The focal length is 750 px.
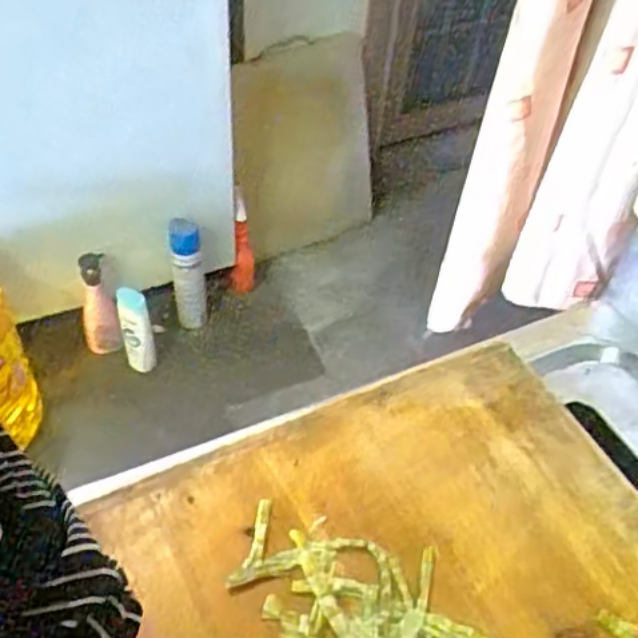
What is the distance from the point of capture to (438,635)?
47.5 cm

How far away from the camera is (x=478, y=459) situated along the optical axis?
1.856ft

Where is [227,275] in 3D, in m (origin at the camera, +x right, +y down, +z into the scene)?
(-0.182, -0.086, 1.486)

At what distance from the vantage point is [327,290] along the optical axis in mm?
1561

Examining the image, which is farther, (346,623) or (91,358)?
(91,358)

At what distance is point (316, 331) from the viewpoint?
1542 millimetres

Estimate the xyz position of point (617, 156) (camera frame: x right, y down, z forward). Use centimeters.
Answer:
(39.8, -21.7, 102.7)

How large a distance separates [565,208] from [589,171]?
0.234 ft

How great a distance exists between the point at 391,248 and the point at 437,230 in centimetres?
9.8

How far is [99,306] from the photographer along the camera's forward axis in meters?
1.434

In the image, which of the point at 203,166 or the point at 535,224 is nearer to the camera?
the point at 535,224

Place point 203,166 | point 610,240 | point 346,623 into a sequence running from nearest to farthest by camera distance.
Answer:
1. point 346,623
2. point 610,240
3. point 203,166

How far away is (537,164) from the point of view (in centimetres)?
109.6

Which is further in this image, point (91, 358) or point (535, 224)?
point (91, 358)

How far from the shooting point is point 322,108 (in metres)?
1.383

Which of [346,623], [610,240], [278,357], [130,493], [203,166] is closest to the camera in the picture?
[346,623]

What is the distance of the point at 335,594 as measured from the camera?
0.486 metres

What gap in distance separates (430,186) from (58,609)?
1401 mm

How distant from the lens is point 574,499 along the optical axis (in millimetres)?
550

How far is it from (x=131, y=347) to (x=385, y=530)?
99.6 centimetres

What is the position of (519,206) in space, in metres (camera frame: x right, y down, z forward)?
(0.302, -0.170, 1.151)

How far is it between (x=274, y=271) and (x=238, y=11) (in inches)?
21.52

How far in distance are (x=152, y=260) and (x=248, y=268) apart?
190 millimetres
